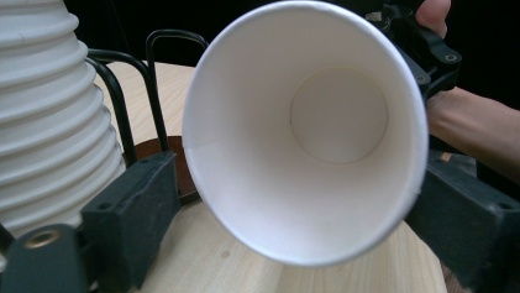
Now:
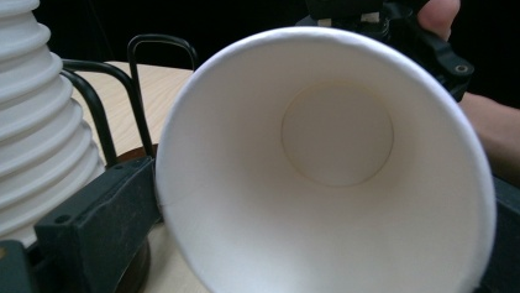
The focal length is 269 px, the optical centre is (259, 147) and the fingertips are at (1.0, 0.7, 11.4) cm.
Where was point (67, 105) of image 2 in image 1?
[90, 88]
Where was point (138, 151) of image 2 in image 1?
[153, 142]
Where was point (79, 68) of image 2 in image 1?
[102, 57]
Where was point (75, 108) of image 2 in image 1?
[97, 92]
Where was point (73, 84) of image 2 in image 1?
[96, 70]
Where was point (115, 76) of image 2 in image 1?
[133, 64]
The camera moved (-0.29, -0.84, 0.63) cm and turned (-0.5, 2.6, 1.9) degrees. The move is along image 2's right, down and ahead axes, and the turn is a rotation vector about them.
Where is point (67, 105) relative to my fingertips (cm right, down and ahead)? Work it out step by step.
In image 1: (90, 88)
Lens distortion: small
Without the rotation = (90, 88) rotated by (0.5, -2.6, -1.9) degrees = (70, 90)
Disparity in y = 90 − 105 = -15 px
Pixels from centre = 90 − 147 = -57 px
Depth = (focal length × move down − pixels from centre × move ahead) / disparity = (269 × (-0.84) − (-57) × 0.63) / (-15) = (-225.96 − (-35.91)) / (-15) = -190.05 / (-15) = 12.7 cm
Right of the camera = (x − centre x) × depth / focal length = (67 − 259) × 12.7 / 269 = -9.1 cm
Down from the camera = (y − centre y) × depth / focal length = (105 − 147) × 12.7 / 269 = -2.0 cm
Offset = (right, down, depth) − fingertips = (-9.1, -2.0, 12.7) − (1.0, 0.7, 11.4) = (-10.1, -2.7, 1.3) cm
Is that point where the fingertips would close? no
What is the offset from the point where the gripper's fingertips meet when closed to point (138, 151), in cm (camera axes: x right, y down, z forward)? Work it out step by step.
In image 1: (153, 142)
Lens distortion: small
Without the rotation = (153, 142) rotated by (0.5, -2.6, -1.9) degrees = (138, 143)
Disparity in y = 143 − 151 = -8 px, too small to triangulate
Estimated depth ≈ 28.8 cm
Right of the camera = (x − centre x) × depth / focal length = (138 − 259) × 28.8 / 269 = -13.0 cm
Down from the camera = (y − centre y) × depth / focal length = (151 − 147) × 28.8 / 269 = 0.4 cm
Offset = (right, down, depth) − fingertips = (-13.0, 0.4, 28.8) − (1.0, 0.7, 11.4) = (-14.0, -0.3, 17.4) cm
Is that point where the fingertips would close? no
